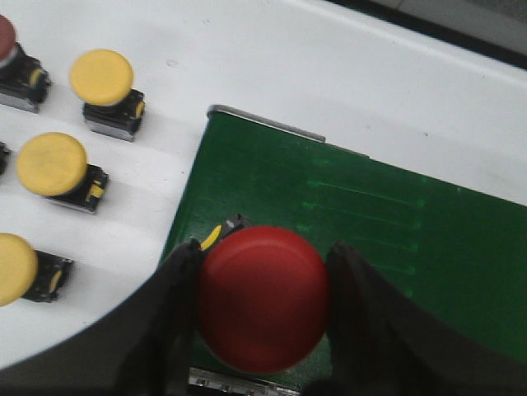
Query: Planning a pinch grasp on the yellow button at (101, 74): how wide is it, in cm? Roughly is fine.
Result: 4 cm.
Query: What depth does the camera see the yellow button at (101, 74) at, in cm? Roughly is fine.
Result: 25 cm.
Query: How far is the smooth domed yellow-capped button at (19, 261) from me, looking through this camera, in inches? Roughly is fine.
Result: 8 in.
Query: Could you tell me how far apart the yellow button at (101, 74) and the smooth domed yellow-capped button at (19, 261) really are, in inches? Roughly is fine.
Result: 5 in.
